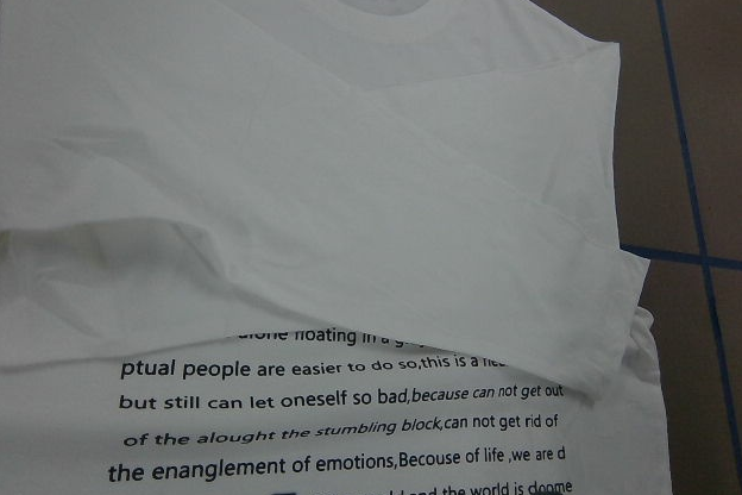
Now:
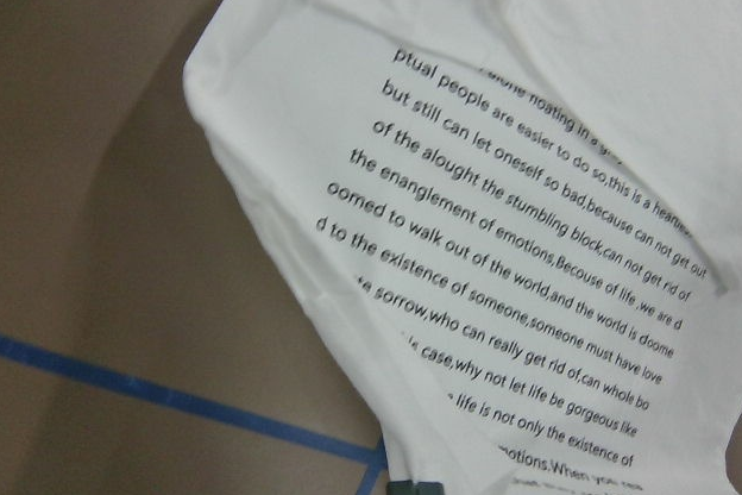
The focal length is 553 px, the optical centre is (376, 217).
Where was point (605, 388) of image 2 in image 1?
out of view
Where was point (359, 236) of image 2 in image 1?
out of view
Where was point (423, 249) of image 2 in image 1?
out of view
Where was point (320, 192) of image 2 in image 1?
out of view
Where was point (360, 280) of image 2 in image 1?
out of view
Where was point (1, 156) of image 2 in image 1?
out of view
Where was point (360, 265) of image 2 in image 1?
out of view
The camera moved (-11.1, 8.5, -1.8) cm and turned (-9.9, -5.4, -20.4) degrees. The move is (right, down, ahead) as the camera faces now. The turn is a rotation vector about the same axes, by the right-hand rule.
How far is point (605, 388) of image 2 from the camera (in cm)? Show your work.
Same point in image 1: out of view, so can't triangulate
Estimated depth ≈ 38.9 cm
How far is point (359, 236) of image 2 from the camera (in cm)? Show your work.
Same point in image 1: out of view, so can't triangulate
Estimated depth ≈ 32.1 cm
